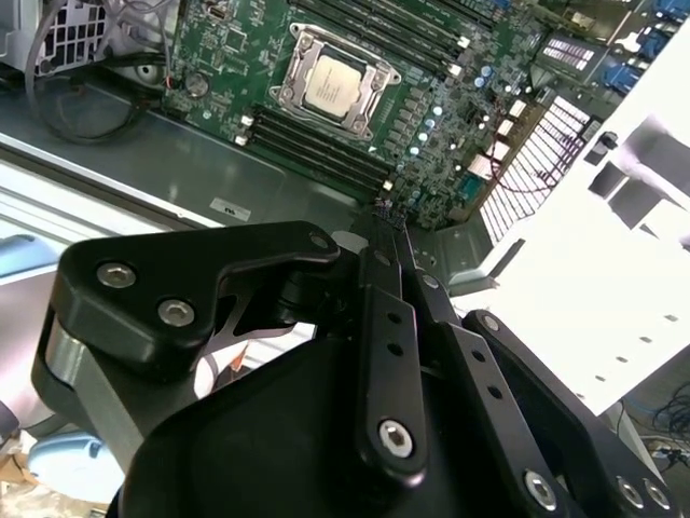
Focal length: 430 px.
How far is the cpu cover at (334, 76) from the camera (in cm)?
35.7
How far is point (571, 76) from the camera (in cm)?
27.7
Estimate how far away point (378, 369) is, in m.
0.07
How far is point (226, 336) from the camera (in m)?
0.10
